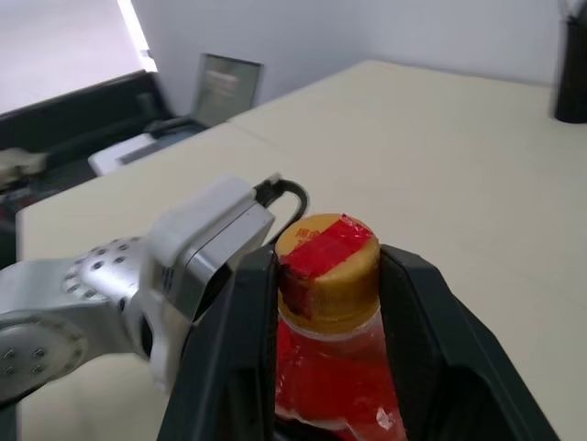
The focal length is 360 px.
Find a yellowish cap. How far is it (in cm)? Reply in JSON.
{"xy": [333, 300], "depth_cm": 9.0}
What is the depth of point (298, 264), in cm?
9.2
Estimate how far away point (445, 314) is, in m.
0.066
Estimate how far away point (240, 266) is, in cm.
8.1
